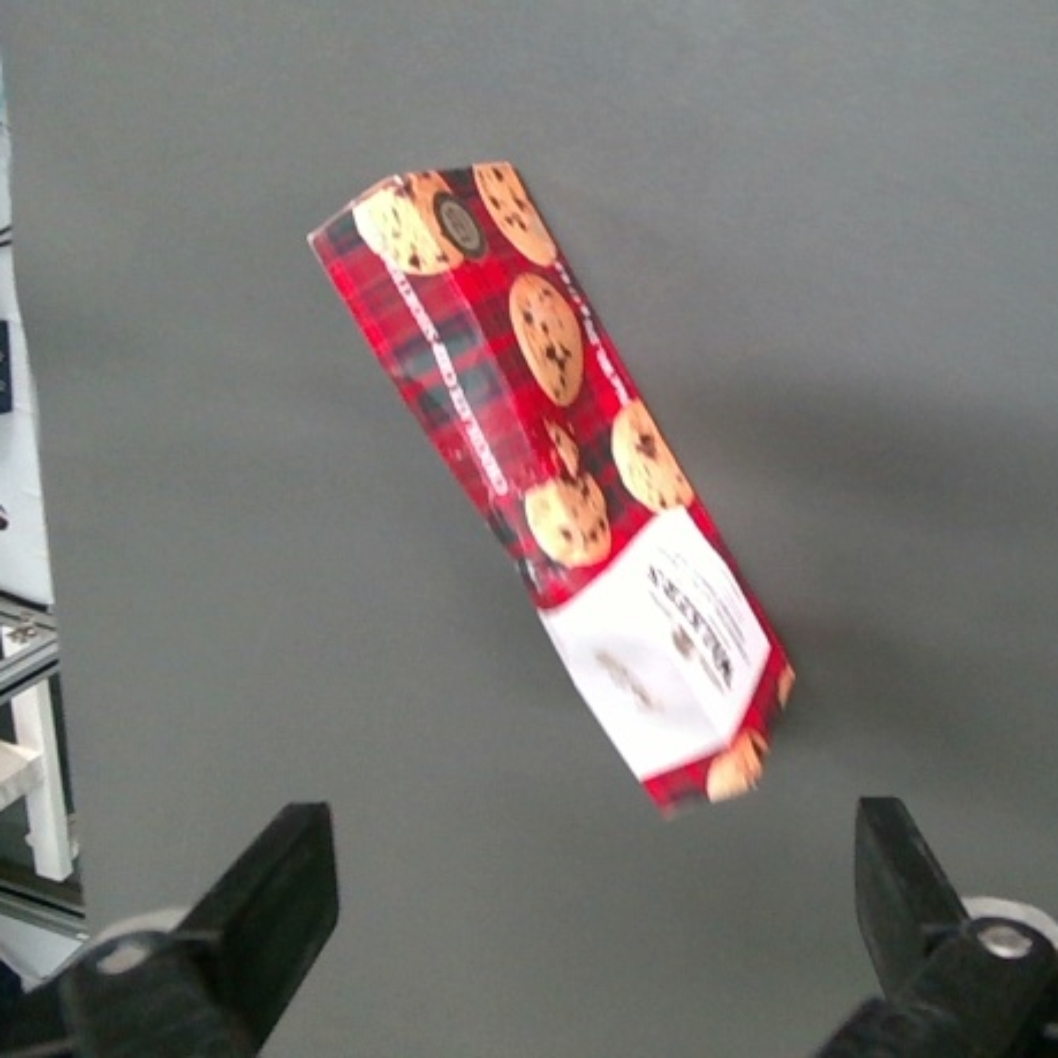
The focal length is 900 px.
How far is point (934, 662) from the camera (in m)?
0.382
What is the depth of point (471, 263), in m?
0.301
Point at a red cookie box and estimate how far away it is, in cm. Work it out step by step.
Location: (556, 471)
Endpoints: (395, 177), (755, 786)
Apparent span = √((755 - 395)² + (786 - 177)²) = 707 px
Real span ≈ 24.1 cm
Distance = focal length × real span / apparent span = 900 × 24.1 / 707 = 30.7 cm
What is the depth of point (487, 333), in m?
0.293
